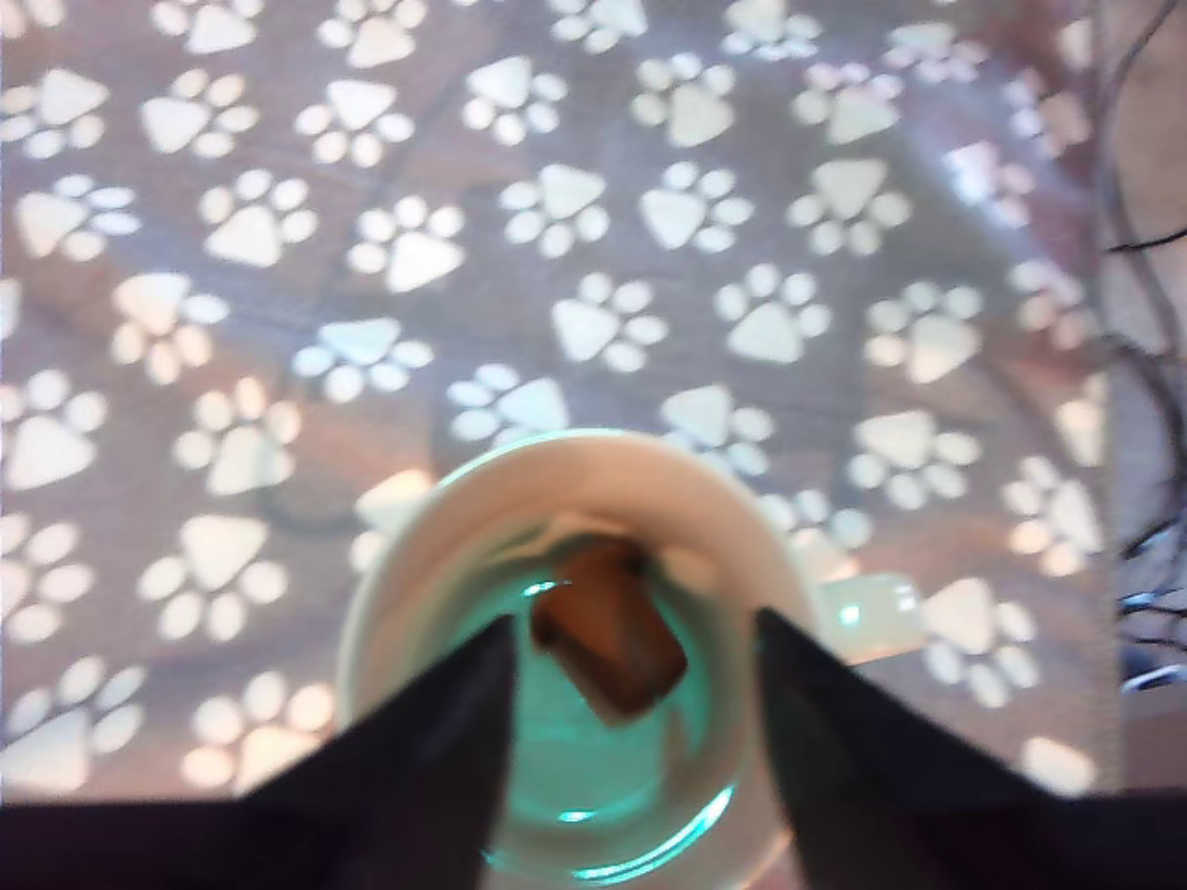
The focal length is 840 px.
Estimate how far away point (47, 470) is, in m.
0.22
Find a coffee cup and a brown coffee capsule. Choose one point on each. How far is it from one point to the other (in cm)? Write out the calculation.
Coffee cup: at (427, 557), depth ≈ 15.9 cm
Brown coffee capsule: at (609, 623), depth ≈ 19.6 cm
Offset across the image ≈ 4.1 cm
Depth offset = 19.6 − 15.9 = 3.7 cm
Total distance = √(offset across the image² + depth offset²) = √(4.1² + 3.7²) = 5.5 cm
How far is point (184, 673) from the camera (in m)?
0.20
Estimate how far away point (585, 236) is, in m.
0.26
